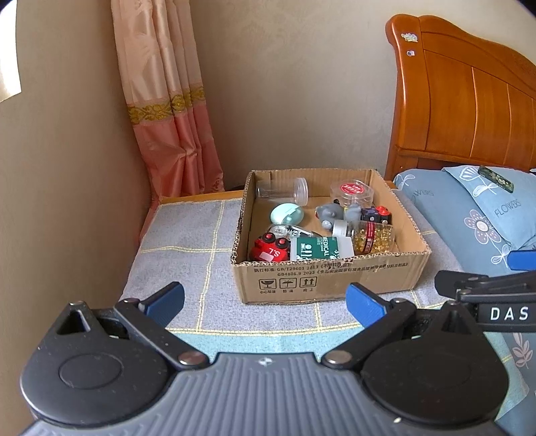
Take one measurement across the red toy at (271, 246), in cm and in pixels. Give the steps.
Actual size ≈ 5.0 cm
Opposite edges: (253, 246), (289, 247)
Apparent size = √((289 - 253)² + (247 - 246)²) = 36 px
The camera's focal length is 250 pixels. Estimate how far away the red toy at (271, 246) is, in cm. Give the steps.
Depth = focal length × actual size / apparent size = 250 × 5.0 / 36 = 34.7 cm
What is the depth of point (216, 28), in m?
0.70
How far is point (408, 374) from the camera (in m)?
0.05
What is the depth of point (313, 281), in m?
0.29
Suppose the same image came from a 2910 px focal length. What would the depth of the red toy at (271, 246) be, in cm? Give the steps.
Depth = focal length × actual size / apparent size = 2910 × 5.0 / 36 = 404.2 cm
